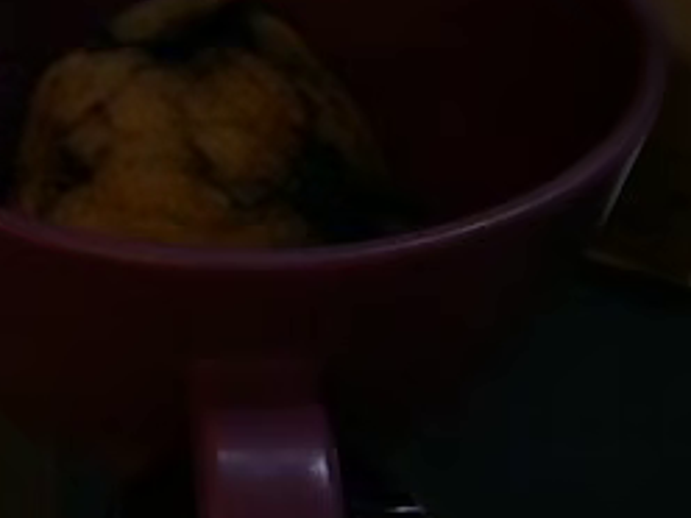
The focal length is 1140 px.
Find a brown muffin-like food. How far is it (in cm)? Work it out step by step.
Pixel: (190, 123)
Endpoints: (29, 108), (358, 108)
Apparent size = 358 - 29 = 329 px
True size ≈ 4.4 cm
Depth = focal length · true size / apparent size = 1140 · 4.4 / 329 = 15.2 cm
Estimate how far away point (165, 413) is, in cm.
10.8
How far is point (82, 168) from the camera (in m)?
0.144
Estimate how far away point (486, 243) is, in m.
0.094
